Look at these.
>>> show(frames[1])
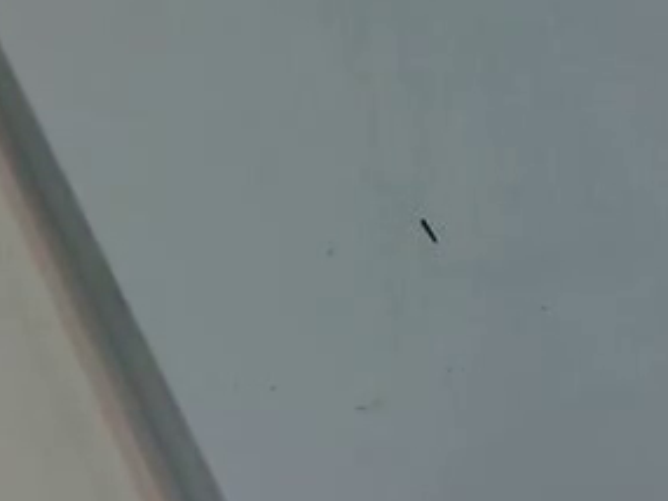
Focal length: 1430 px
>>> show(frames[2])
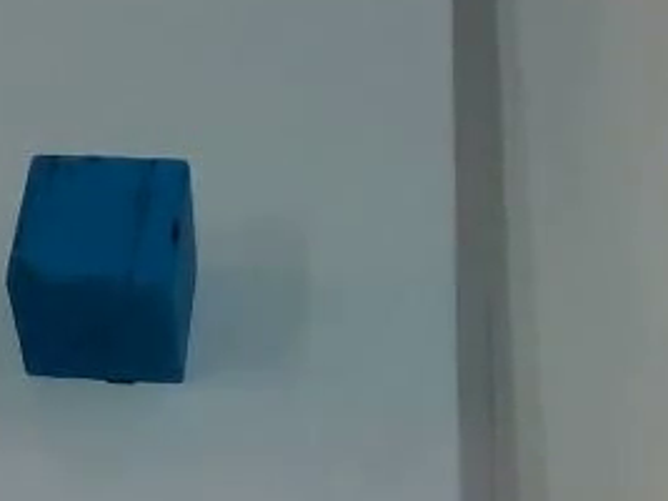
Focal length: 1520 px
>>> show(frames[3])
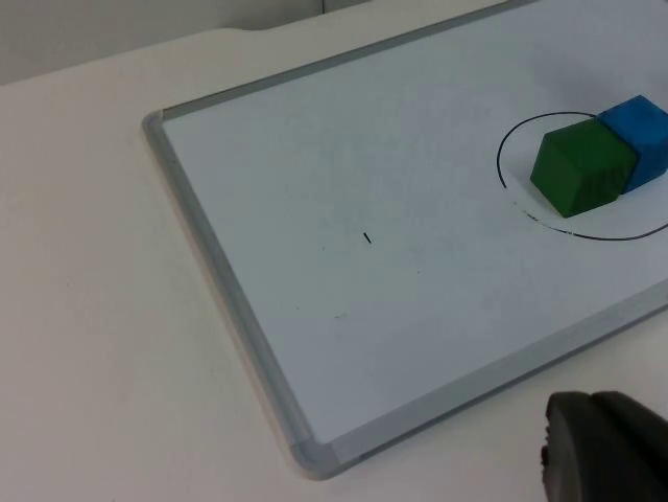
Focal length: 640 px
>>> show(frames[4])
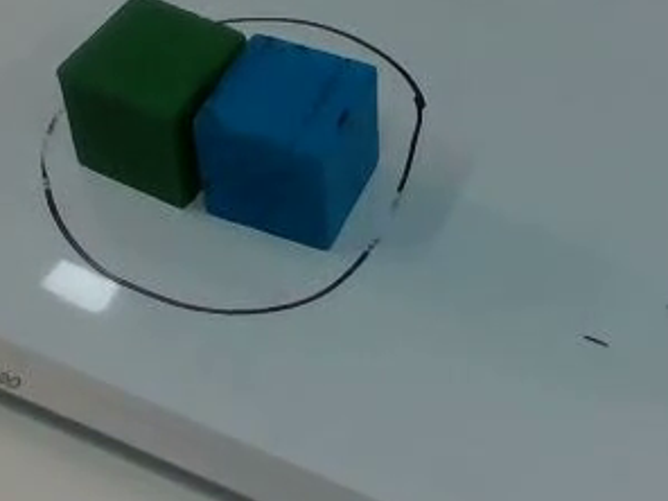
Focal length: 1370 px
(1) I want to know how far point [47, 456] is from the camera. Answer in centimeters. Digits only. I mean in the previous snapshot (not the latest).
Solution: 40.2
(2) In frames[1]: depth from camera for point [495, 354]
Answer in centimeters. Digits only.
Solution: 46.6
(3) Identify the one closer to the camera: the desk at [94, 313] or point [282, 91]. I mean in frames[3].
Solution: desk at [94, 313]
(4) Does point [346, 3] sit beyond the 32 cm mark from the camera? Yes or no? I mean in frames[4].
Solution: yes
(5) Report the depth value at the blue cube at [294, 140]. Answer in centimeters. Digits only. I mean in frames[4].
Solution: 46.4
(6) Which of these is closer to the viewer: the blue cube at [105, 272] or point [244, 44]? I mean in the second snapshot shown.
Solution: blue cube at [105, 272]
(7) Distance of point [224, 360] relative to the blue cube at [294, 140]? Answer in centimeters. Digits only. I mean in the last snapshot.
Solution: 7.8
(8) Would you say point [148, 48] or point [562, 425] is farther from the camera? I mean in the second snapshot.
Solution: point [148, 48]
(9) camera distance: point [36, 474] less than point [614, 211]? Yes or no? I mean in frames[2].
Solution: yes
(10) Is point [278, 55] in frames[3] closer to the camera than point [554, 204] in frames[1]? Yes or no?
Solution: no
